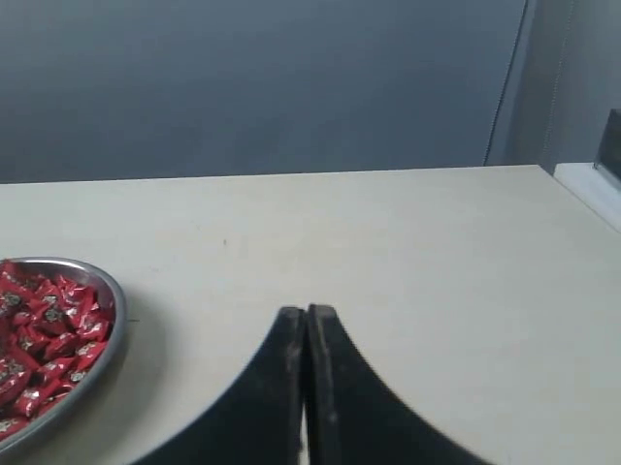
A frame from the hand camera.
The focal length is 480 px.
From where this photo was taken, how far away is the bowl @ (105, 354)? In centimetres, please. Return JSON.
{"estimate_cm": 34.3}
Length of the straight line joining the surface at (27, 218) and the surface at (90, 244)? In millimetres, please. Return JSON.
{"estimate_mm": 119}
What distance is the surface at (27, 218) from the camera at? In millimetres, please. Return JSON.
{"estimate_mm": 594}
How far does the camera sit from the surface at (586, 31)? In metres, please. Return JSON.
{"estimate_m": 0.708}
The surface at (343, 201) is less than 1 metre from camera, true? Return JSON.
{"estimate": true}
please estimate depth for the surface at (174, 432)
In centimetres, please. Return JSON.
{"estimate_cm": 33.0}
